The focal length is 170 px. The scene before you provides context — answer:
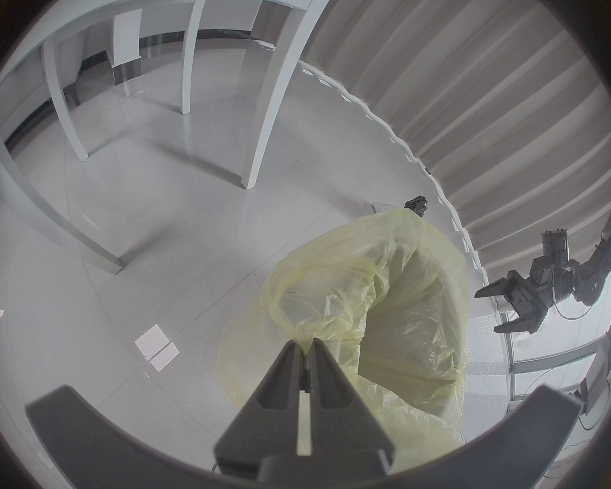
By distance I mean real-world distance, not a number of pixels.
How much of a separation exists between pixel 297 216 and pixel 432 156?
45.31 inches

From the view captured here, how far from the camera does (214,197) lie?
35.2 cm

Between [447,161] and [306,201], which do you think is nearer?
[306,201]

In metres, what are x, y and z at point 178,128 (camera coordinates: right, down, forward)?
(-0.359, -0.340, 0.371)

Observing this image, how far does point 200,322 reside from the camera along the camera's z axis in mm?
258

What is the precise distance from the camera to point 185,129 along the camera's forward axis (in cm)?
37.8

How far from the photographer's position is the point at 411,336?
0.18 meters

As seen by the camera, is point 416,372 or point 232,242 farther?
point 232,242

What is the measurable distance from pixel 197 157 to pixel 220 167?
2.69 inches

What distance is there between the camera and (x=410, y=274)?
6.63 inches

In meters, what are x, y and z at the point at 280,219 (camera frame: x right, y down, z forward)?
(-0.058, -0.059, 0.404)

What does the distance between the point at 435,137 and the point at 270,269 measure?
1224 millimetres

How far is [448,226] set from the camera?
89.0cm

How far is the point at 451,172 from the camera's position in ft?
3.06

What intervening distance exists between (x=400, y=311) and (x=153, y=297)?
1.278ft

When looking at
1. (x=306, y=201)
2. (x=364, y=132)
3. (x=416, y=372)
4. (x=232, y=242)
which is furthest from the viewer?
(x=364, y=132)

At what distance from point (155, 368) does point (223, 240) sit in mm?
273

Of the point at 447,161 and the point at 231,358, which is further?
the point at 447,161

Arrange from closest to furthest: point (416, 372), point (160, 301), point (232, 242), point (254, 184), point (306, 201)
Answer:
point (416, 372)
point (160, 301)
point (232, 242)
point (254, 184)
point (306, 201)

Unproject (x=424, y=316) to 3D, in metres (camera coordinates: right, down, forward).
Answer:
(0.144, 0.084, 0.176)

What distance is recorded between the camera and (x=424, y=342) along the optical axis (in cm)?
16.7

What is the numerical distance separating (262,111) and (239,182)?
0.636 ft

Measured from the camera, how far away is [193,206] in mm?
324
